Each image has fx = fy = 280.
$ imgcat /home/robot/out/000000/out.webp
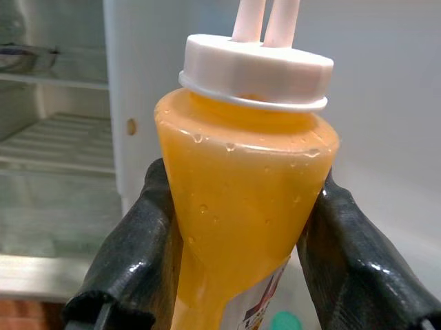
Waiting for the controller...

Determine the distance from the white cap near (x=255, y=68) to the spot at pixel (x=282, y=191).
0.027 m.
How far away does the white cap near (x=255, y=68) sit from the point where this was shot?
0.056 m.
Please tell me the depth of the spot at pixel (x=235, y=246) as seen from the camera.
0.069 m.
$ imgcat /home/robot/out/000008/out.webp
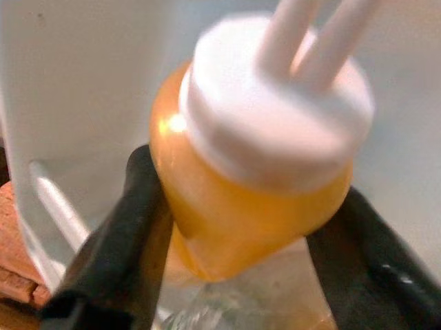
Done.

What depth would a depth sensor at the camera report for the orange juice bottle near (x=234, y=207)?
0.058 m.
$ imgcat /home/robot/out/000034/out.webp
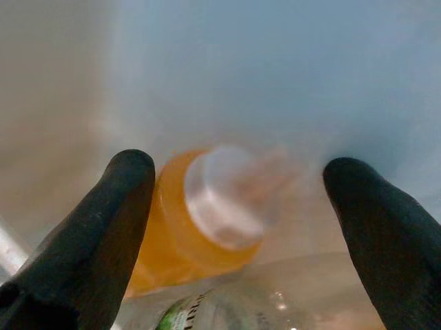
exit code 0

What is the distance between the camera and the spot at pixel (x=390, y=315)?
0.069 m.
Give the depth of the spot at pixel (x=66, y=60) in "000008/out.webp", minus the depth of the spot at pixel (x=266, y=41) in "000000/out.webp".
0.075 m.
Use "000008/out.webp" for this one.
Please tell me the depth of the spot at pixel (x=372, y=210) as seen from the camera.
0.064 m.
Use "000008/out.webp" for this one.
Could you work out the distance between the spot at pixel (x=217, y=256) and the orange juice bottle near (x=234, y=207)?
0.025 m.
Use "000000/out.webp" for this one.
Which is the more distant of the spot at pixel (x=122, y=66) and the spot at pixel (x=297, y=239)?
The spot at pixel (x=122, y=66).
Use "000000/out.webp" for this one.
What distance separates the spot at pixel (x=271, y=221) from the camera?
0.066 m.
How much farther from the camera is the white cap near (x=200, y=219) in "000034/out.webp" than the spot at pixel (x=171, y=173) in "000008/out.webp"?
0.034 m.
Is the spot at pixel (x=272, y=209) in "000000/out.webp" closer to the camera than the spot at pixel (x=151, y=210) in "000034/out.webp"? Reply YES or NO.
YES.
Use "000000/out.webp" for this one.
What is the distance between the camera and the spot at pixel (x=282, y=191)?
0.061 m.
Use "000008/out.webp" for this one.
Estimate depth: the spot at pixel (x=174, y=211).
0.067 m.
